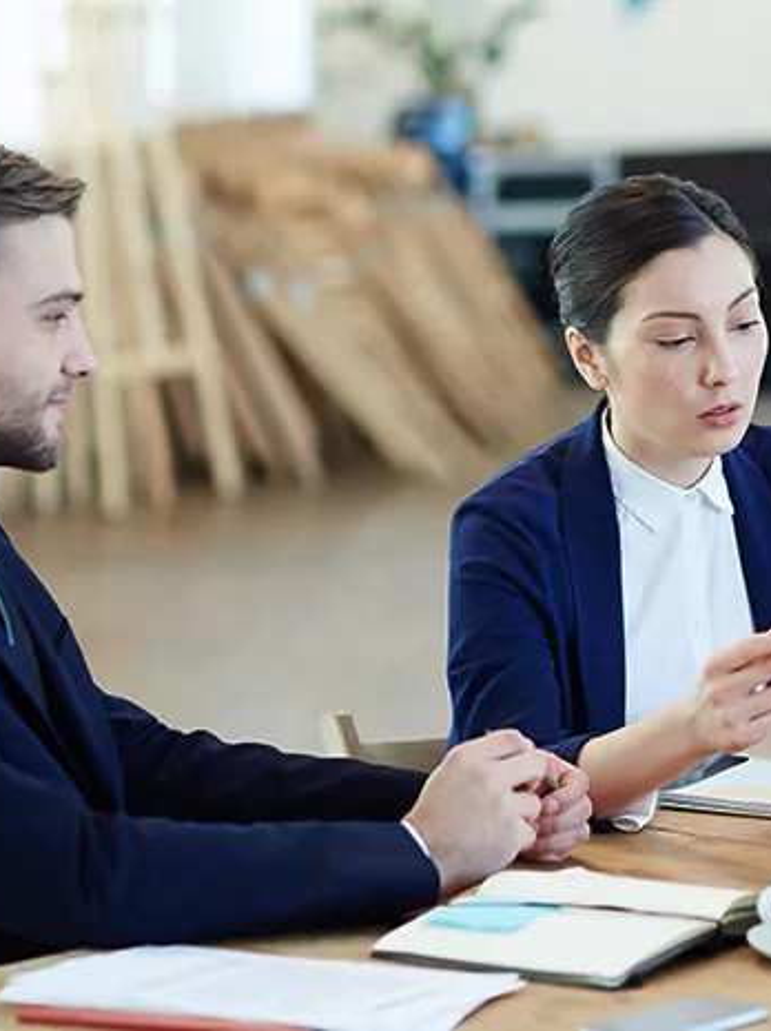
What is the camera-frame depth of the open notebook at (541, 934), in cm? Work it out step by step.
Edge pixels: (372, 951), (753, 893)
Real size across the view: about 27.1 cm
Apparent size = sqrt((753 - 372)^2 + (951 - 893)^2) = 385 px
Focal length: about 3930 px
Distance = focal length * real size / apparent size = 3930 * 27.1 / 385 = 276.6 cm
